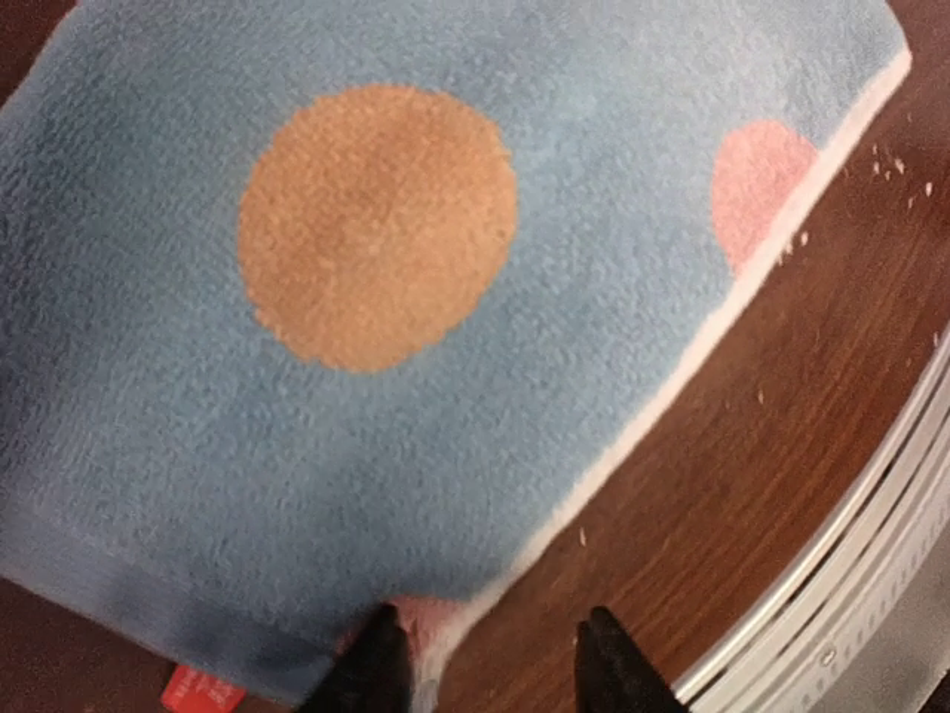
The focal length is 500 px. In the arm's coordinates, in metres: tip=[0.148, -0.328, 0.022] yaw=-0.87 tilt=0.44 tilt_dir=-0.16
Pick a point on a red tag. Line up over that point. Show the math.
Red tag: pixel (193, 691)
Where the gripper would land: (479, 607)
Offset right in the picture ≈ -0.070 m
Offset up in the picture ≈ -0.022 m
Picture right, in the arm's axes = (cos(yaw), sin(yaw)) = (cos(-0.87), sin(-0.87)) = (0.645, -0.764)
Picture up, in the arm's axes = (-sin(yaw), cos(yaw)) = (0.764, 0.645)
Move = offset right · picture right + offset up · picture up = -0.070 · (0.645, -0.764) + (-0.022) · (0.764, 0.645) = (-0.062, 0.039) m
Goal = tip + move = (0.148, -0.328) + (-0.062, 0.039) = (0.086, -0.289) m
Length of the move = √((-0.062)² + 0.039²) = 0.073 m
Lined up before moving (within 0.02 m)? 0.073 ≥ 0.02, so no
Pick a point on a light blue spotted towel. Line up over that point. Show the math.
Light blue spotted towel: pixel (364, 274)
Where the gripper would land: (479, 607)
Offset right in the picture ≈ -0.022 m
Offset up in the picture ≈ 0.070 m
Picture right, in the arm's axes = (cos(yaw), sin(yaw)) = (cos(-0.87), sin(-0.87)) = (0.645, -0.764)
Picture up, in the arm's axes = (-sin(yaw), cos(yaw)) = (0.764, 0.645)
Move = offset right · picture right + offset up · picture up = -0.022 · (0.645, -0.764) + 0.070 · (0.764, 0.645) = (0.039, 0.062) m
Goal = tip + move = (0.148, -0.328) + (0.039, 0.062) = (0.187, -0.266) m
Length of the move = √(0.039² + 0.062²) = 0.073 m
Lined up before moving (within 0.02 m)? 0.073 ≥ 0.02, so no
